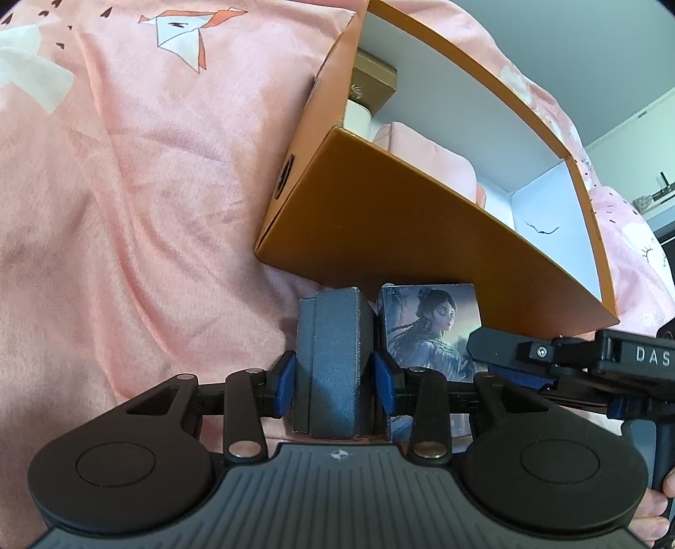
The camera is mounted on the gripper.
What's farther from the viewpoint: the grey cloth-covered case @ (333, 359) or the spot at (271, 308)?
The spot at (271, 308).
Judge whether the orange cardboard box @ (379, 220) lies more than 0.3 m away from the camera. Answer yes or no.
No.
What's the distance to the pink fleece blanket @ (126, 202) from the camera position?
0.141 m.
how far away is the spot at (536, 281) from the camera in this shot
0.165 m.
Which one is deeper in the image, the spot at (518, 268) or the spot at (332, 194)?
The spot at (518, 268).
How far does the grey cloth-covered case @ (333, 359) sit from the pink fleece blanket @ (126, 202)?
0.139 m.
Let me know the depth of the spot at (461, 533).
0.038 m.
